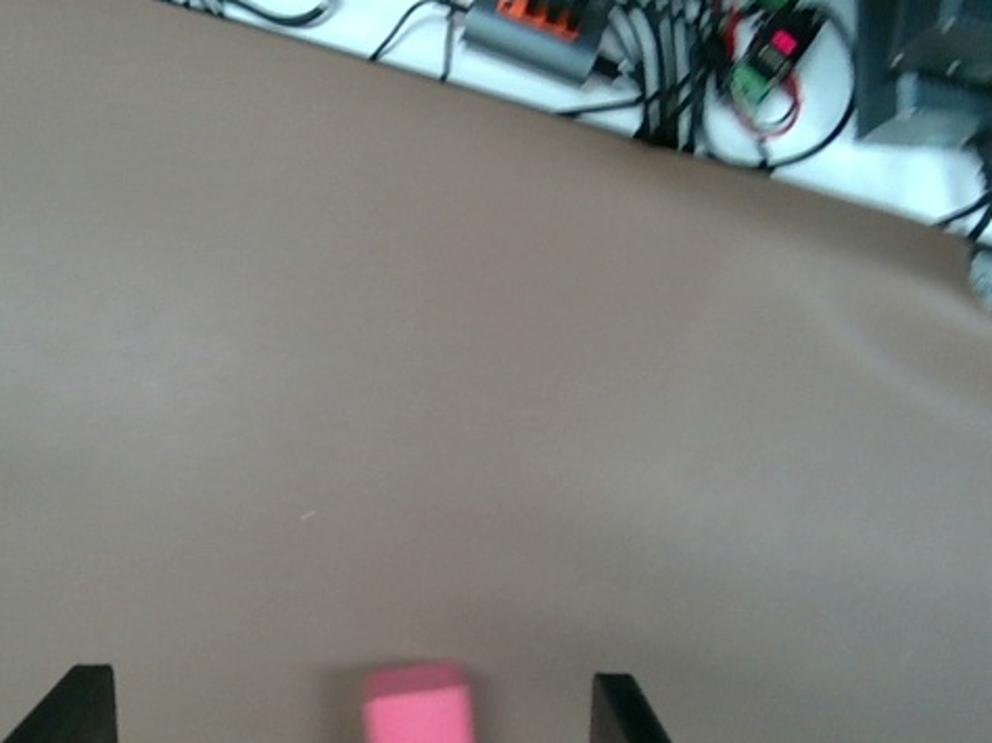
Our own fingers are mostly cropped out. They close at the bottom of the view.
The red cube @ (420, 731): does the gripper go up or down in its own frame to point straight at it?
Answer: Down.
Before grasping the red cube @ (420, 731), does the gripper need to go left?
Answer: No
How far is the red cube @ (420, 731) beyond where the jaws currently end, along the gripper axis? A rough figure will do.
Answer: Approx. 12 inches.
